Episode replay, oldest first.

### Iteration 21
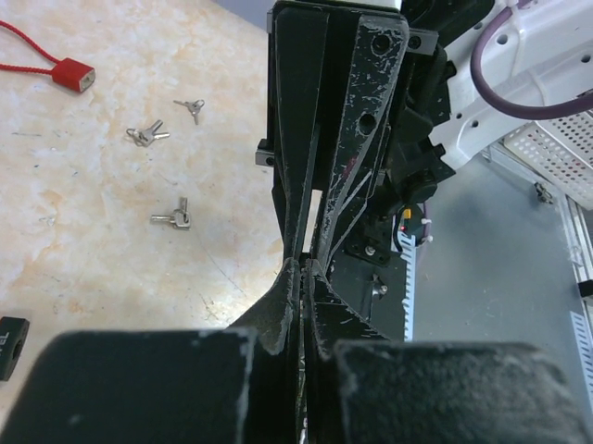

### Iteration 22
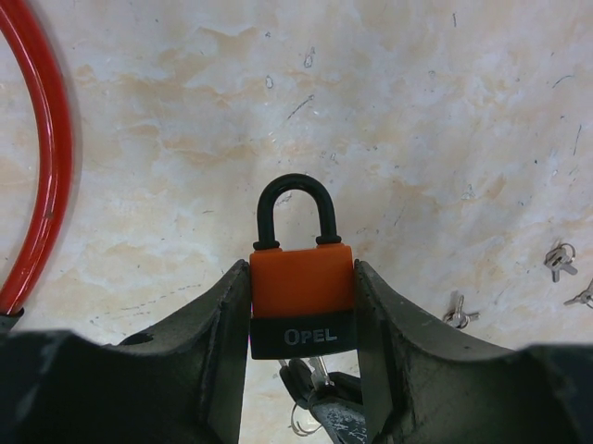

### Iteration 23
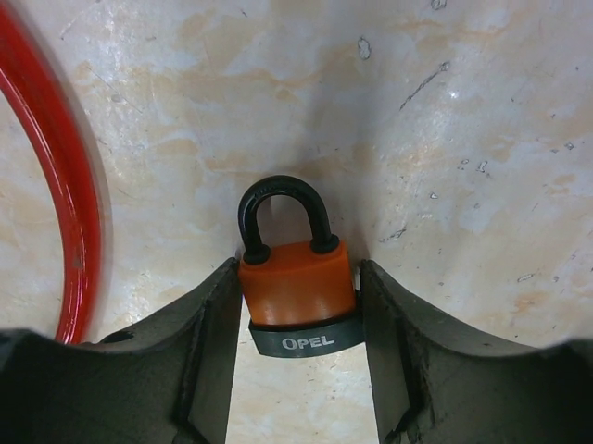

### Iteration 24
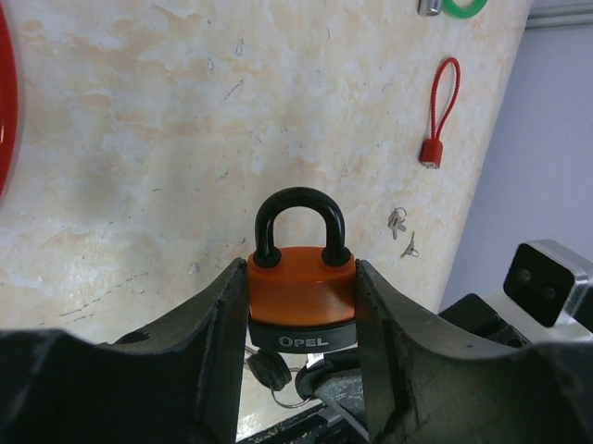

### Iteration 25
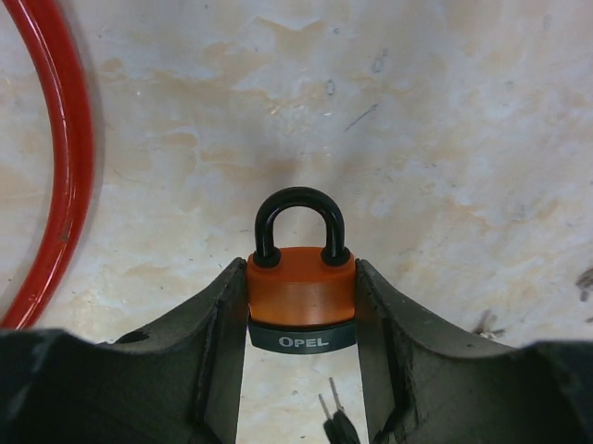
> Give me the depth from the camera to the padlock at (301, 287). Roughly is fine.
roughly 128 millimeters
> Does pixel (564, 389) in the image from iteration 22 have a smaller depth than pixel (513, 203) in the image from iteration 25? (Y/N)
Y
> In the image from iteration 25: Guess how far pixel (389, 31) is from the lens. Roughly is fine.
roughly 156 millimeters
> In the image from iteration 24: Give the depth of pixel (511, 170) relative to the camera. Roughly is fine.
roughly 700 millimeters
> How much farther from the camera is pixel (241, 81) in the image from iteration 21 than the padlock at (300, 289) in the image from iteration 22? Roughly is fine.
398 millimeters
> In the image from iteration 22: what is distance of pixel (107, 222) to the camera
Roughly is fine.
roughly 197 millimeters
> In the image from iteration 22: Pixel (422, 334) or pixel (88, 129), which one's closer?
pixel (422, 334)
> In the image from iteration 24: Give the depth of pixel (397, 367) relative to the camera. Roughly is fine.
roughly 78 millimeters
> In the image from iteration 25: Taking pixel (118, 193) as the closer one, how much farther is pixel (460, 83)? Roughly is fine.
roughly 24 millimeters
